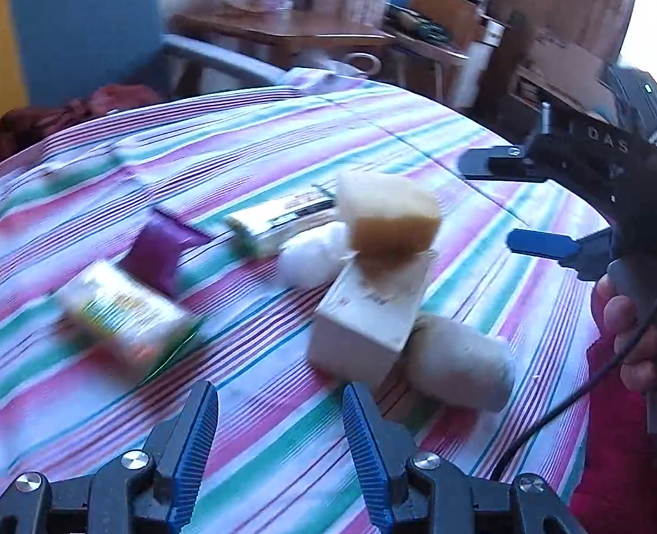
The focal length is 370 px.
Q1. Please tell me the depth of pixel (483, 129) as seen from the camera.
A. 30.7 cm
B. 61.8 cm
A1. B

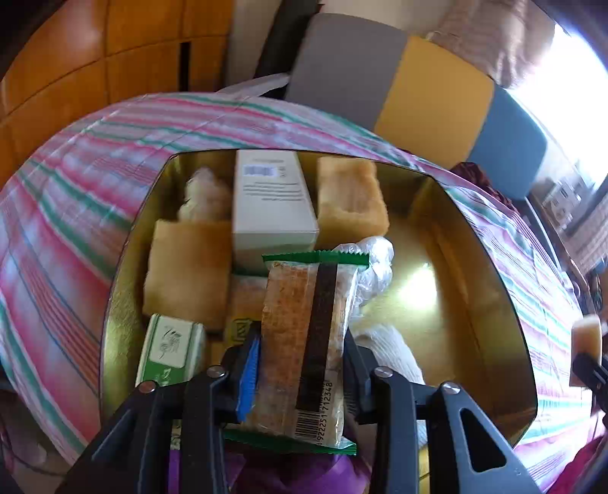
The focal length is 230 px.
Q2. Please tell me the depth of pixel (343, 178) as seen from the camera.
A. 26.0 cm
B. 18.4 cm
C. 13.0 cm
D. 36.8 cm
A2. B

